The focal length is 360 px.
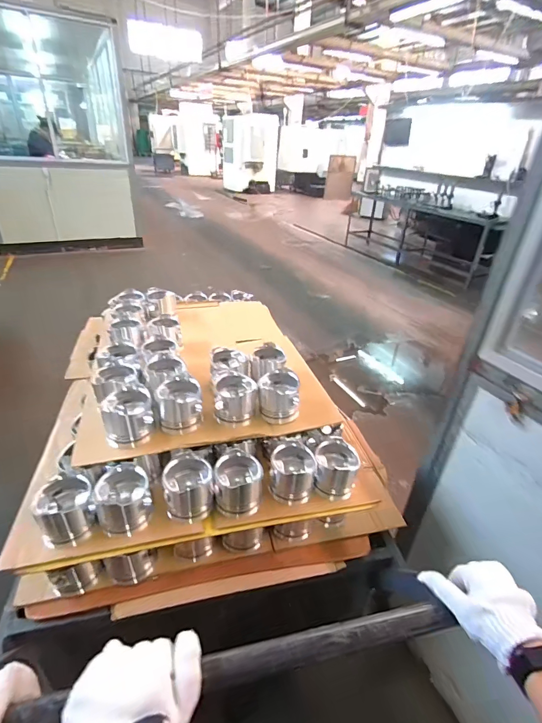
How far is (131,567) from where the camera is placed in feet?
2.213

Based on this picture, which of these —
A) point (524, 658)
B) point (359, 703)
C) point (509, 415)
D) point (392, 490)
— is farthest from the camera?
point (392, 490)

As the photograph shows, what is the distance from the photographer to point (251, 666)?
42.0cm

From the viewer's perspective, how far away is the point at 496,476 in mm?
798

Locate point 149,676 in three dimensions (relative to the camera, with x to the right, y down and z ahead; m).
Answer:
(-0.124, 0.322, 0.378)

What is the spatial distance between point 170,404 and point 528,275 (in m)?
0.710

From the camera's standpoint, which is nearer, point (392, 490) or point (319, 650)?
point (319, 650)

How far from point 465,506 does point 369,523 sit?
27.3 cm

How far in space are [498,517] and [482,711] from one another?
0.581 meters

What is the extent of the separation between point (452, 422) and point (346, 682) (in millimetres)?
943

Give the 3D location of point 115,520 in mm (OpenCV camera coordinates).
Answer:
(-269, 275, 637)

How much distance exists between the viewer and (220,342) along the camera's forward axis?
1122 millimetres

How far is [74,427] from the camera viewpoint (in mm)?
751

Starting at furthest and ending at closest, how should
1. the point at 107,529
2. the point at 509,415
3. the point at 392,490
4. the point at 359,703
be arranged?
the point at 392,490 → the point at 359,703 → the point at 509,415 → the point at 107,529

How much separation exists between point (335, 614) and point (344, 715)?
0.545 meters

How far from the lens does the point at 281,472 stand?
69.5 centimetres

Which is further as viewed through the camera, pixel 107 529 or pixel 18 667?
pixel 107 529

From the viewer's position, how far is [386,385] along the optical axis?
2392mm

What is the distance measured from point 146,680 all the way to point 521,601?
0.451 meters

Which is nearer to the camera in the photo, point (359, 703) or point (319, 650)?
point (319, 650)

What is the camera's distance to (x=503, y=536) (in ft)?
2.719

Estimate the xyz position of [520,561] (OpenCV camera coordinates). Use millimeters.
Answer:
(554, 446, 807)

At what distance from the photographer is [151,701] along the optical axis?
35.9 cm
